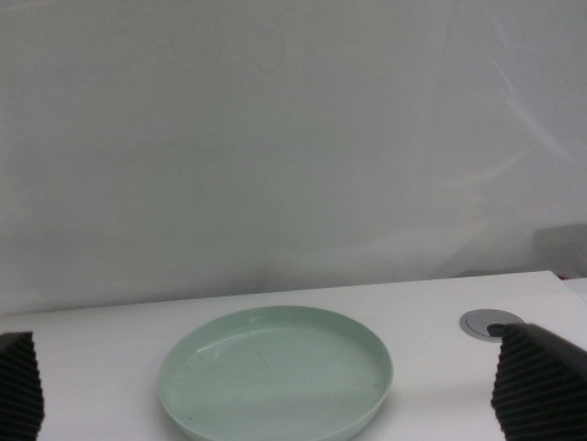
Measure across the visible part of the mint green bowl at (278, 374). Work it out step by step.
Real size ≈ 18.5 cm
Opposite edges: (160, 373), (391, 373)
Size in pixels = 391 - 160 = 231 px
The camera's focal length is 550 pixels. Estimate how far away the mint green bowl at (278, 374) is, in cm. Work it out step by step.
Depth = focal length · real size / size in pixels = 550 · 18.5 / 231 = 44.0 cm
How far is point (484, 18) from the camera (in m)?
0.554
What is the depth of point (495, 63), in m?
0.571
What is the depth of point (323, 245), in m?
0.622
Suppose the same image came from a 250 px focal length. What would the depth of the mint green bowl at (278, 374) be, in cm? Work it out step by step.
Depth = focal length · real size / size in pixels = 250 · 18.5 / 231 = 20.0 cm
